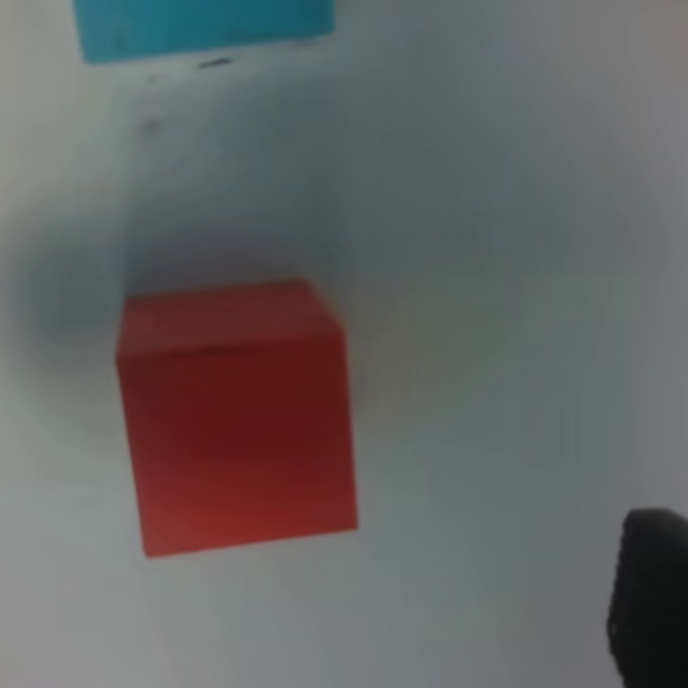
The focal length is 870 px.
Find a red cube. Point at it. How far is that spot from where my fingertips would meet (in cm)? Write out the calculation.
Where the fingertips would meet: pixel (264, 562), depth ≈ 12.0 cm
Red cube: pixel (237, 416), depth ≈ 15.4 cm
Ahead = object depth - fingertip depth = 15.4 - 12.0 = 3.4 cm
Right of the fingertips ≈ -0.4 cm
Down from the fingertips ≈ -1.7 cm
Total distance = sqrt(ahead^2 + right^2 + down^2) = sqrt(3.4^2 + (-0.4)^2 + (-1.7)^2) = 3.8 cm
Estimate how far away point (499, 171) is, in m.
0.189
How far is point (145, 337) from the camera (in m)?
0.157
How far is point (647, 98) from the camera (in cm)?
18.7
